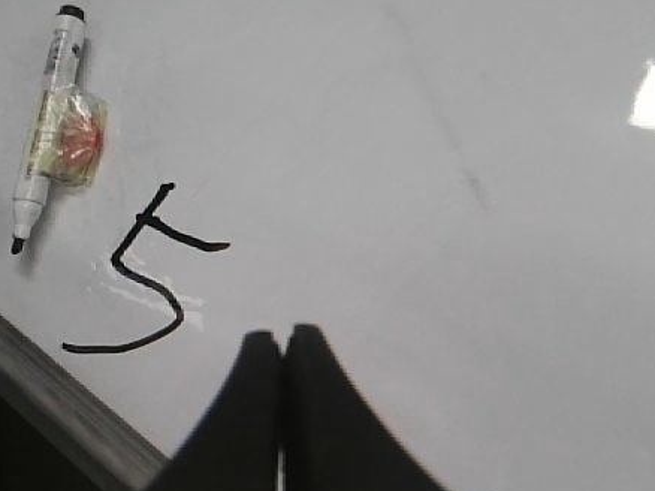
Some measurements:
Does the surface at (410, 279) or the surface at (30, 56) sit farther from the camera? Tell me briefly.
The surface at (30, 56) is further away.
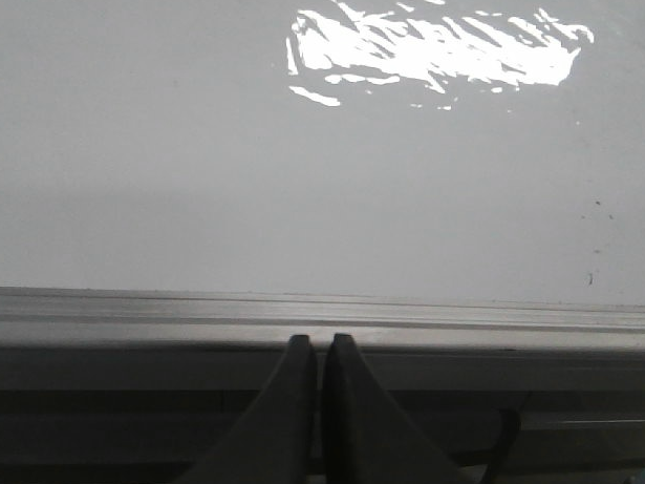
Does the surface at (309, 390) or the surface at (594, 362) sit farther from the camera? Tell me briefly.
The surface at (594, 362) is further away.
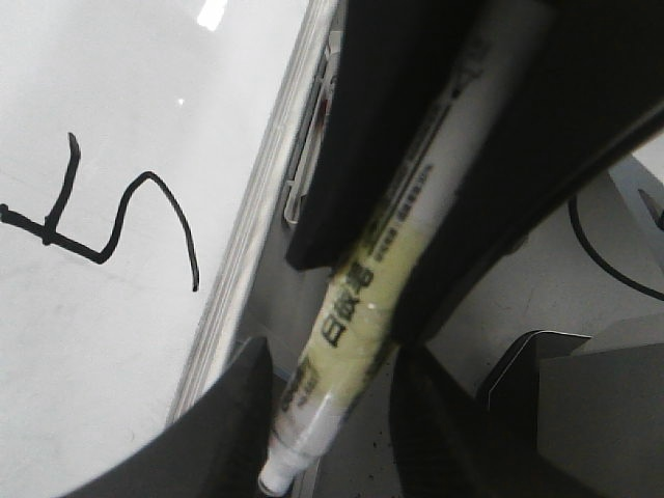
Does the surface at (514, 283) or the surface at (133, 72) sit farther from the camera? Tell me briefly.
The surface at (514, 283) is further away.
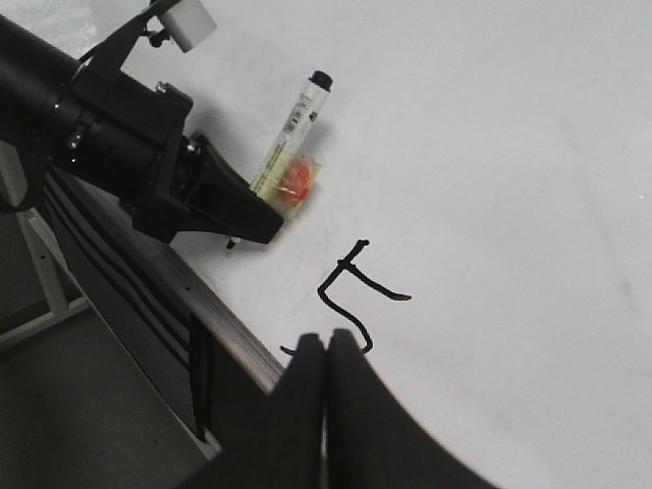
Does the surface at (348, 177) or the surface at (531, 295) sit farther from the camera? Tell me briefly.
The surface at (348, 177) is further away.
